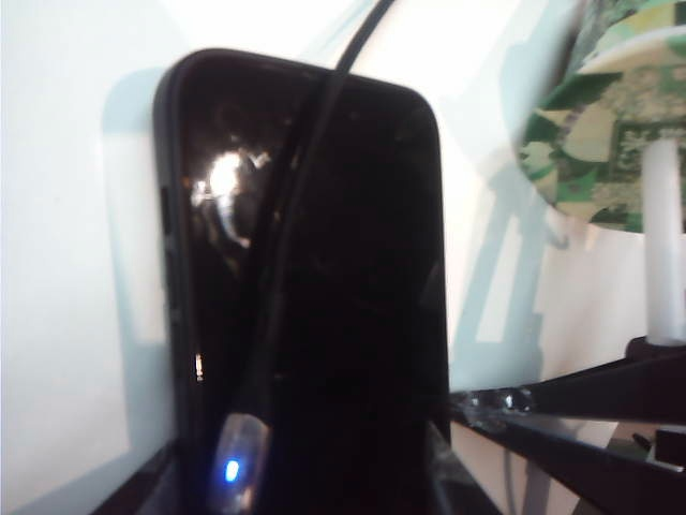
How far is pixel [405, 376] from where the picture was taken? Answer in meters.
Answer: About 0.13 m
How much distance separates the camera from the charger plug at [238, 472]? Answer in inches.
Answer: About 4 in
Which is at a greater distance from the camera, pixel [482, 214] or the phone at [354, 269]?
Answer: Pixel [482, 214]
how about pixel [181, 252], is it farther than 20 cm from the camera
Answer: No
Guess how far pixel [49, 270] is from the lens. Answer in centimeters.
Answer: About 9 cm
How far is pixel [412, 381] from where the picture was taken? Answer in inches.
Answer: About 5 in
